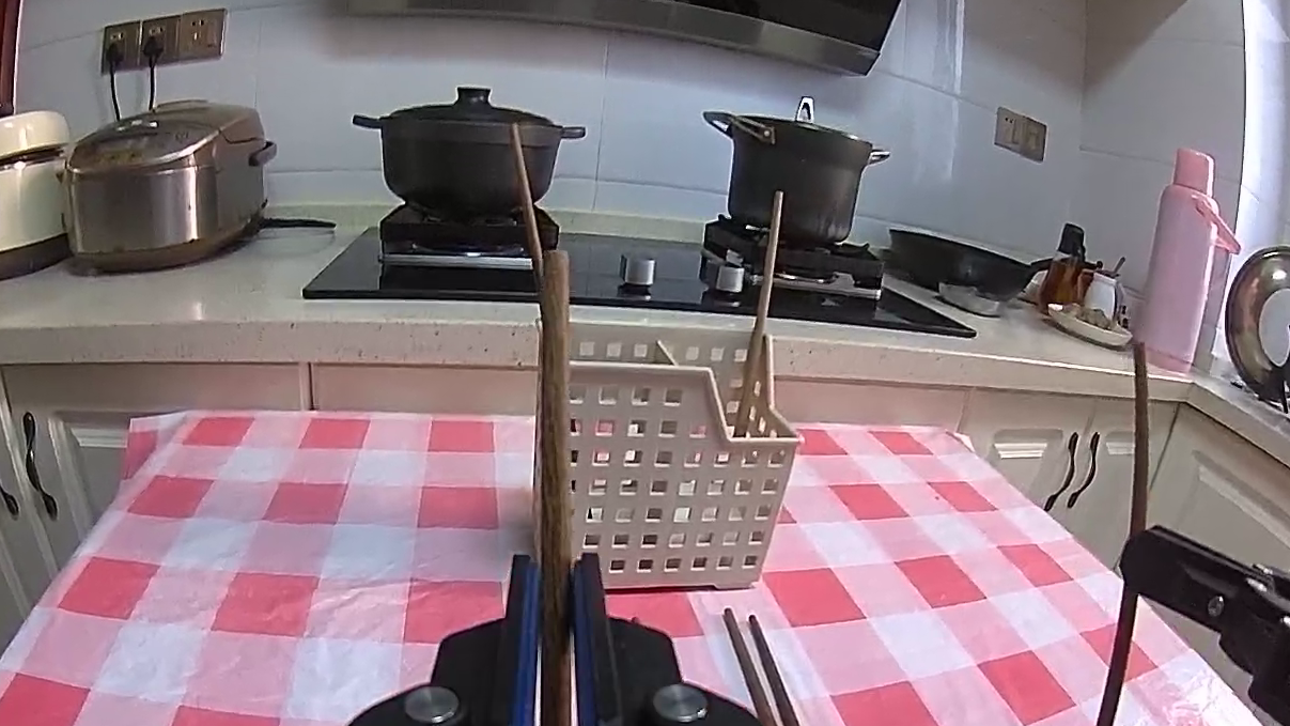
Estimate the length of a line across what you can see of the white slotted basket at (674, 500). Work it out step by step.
Physical size ≈ 15.7 cm
Edge pixels: (683, 330), (683, 586)
Size in the image = 586 - 330 = 256 px
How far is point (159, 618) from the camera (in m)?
0.320
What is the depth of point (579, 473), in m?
0.349
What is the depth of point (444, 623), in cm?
35.2
